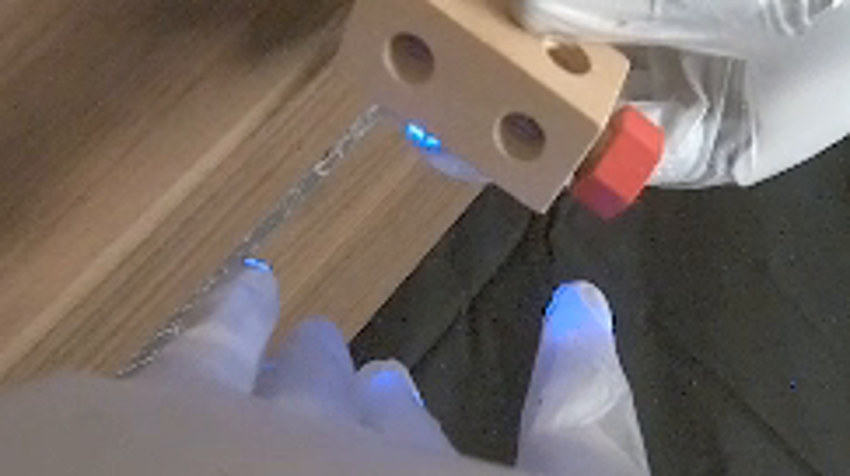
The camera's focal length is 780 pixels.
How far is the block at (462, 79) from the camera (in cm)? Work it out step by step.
True size ≈ 4.1 cm
Edge pixels: (412, 145), (510, 17)
Size in the image = sqrt((510 - 412)^2 + (145 - 17)^2) = 161 px
Distance = focal length * true size / size in the image = 780 * 4.1 / 161 = 19.9 cm
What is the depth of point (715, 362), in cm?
69.6
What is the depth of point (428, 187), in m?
0.560
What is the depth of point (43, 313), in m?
0.285
